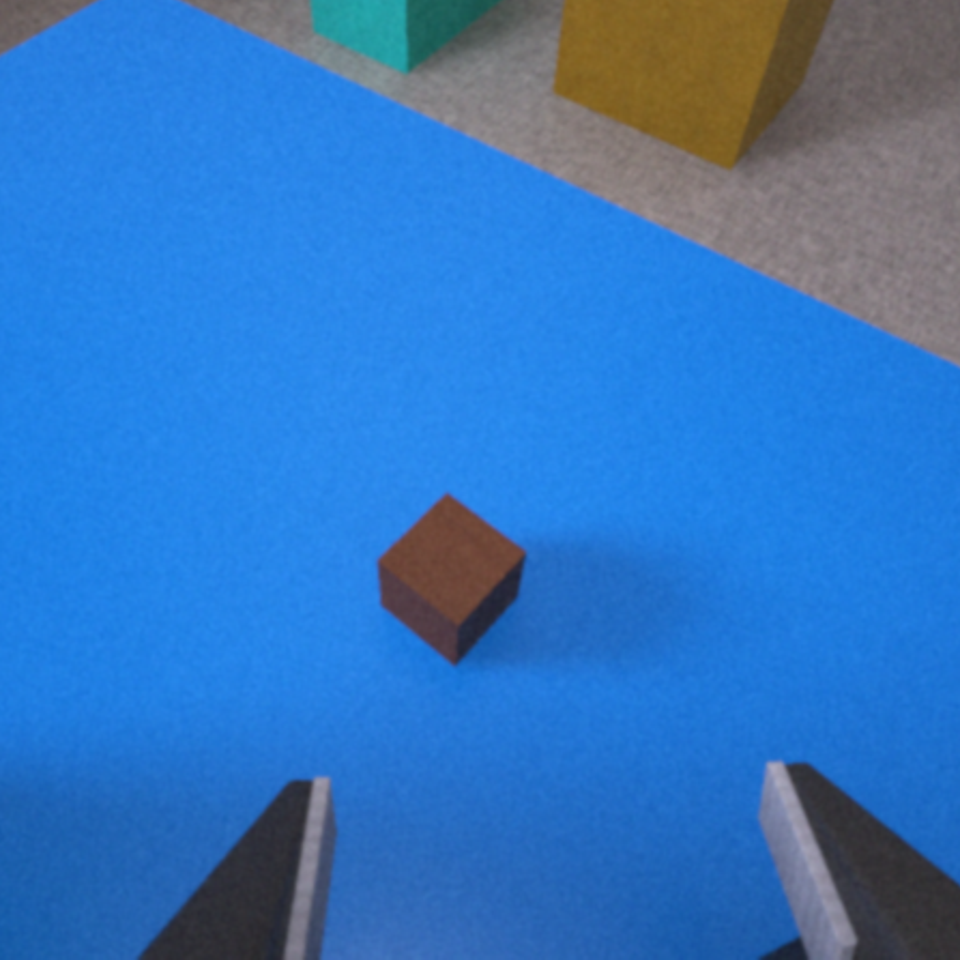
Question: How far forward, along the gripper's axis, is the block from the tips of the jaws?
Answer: 4.4 cm

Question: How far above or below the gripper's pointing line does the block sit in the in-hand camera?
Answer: up by 0.6 cm

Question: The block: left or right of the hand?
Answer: left

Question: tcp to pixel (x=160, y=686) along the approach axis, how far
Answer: 4.1 cm

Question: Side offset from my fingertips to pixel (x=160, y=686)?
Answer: left by 6.9 cm

